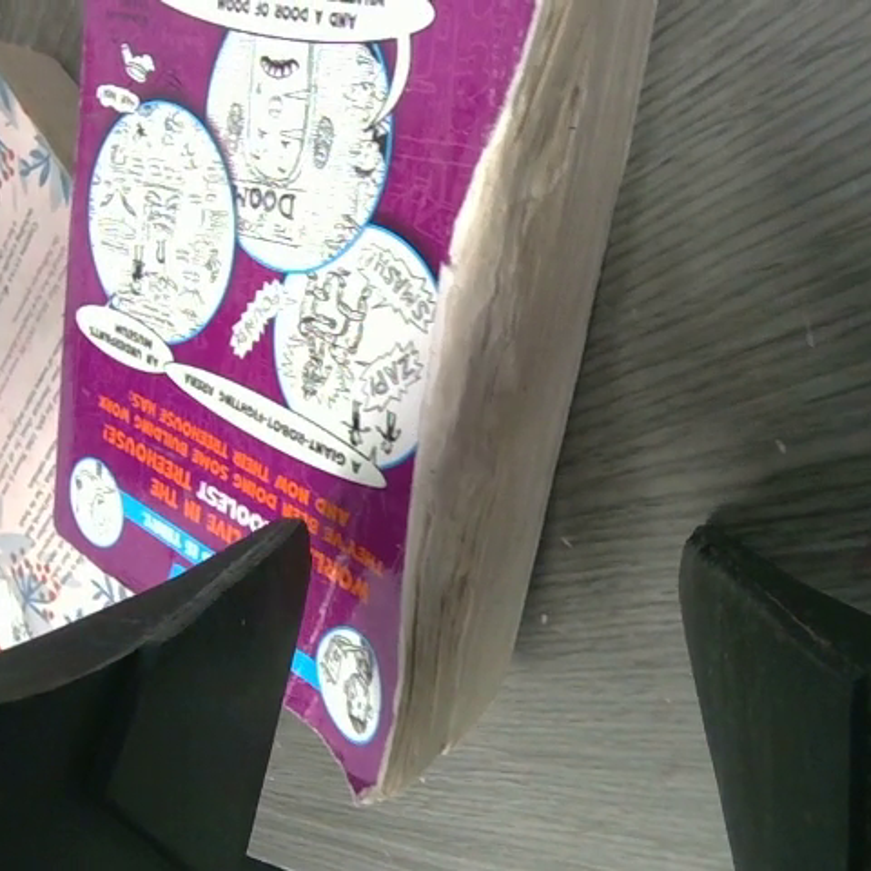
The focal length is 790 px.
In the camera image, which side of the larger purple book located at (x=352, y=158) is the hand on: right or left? right
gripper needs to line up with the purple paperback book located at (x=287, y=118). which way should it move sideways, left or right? left
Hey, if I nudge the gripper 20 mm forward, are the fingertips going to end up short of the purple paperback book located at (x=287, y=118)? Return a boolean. true
